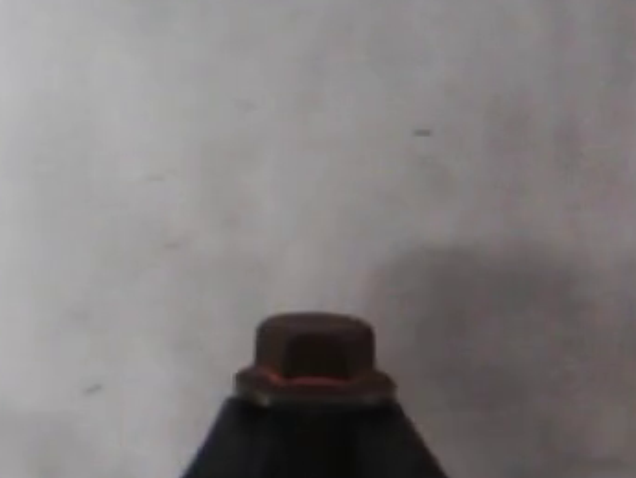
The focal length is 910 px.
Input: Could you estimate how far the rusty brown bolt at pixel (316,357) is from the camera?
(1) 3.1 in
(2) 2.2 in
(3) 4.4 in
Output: 3
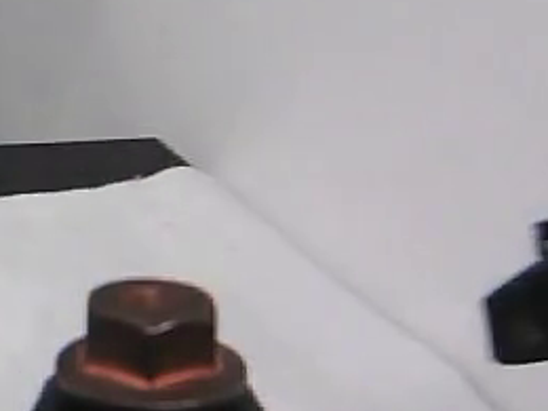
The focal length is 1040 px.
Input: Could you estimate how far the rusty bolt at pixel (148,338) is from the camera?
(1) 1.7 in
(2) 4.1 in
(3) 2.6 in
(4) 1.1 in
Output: 2
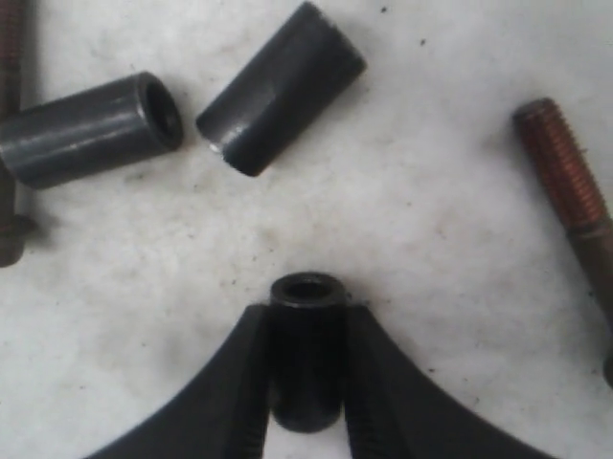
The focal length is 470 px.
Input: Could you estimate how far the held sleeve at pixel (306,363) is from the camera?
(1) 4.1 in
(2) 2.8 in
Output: 1
